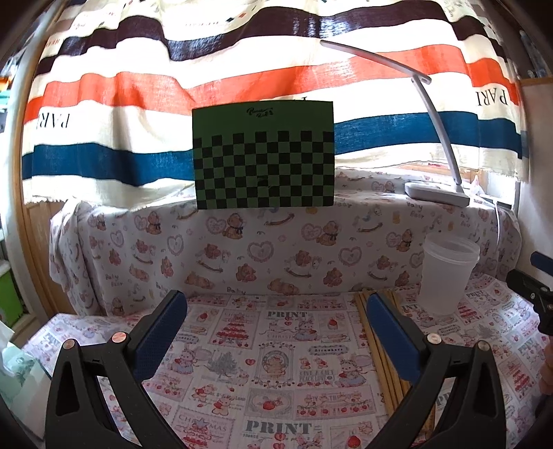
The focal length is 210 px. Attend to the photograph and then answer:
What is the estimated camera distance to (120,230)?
29.6 cm

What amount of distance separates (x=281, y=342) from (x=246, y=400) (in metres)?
0.09

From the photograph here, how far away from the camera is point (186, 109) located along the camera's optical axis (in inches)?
10.76

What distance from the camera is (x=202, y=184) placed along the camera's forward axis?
25.1 centimetres

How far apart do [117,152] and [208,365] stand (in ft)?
1.15

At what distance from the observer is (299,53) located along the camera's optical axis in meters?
0.29

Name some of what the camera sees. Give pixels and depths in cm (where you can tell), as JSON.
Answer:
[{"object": "cup", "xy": [448, 276], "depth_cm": 20.9}, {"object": "chopsticks", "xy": [380, 349]}, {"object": "green checkered box", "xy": [264, 155], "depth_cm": 23.8}]

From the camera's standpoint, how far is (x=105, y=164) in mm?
256

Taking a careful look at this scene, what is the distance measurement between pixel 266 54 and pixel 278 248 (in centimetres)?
31.7

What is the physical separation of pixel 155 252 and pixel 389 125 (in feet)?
1.61

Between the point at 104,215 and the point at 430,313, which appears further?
the point at 104,215

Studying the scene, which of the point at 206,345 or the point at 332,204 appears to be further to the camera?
the point at 332,204

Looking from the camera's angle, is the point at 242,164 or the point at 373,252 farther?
the point at 373,252

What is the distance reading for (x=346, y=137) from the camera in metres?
0.36

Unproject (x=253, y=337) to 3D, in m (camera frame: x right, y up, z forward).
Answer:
(-0.026, -0.130, 0.234)

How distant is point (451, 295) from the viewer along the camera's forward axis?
0.21 metres

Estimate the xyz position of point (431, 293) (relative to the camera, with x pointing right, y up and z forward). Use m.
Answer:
(0.225, -0.091, 0.236)

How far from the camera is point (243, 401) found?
0.14 meters
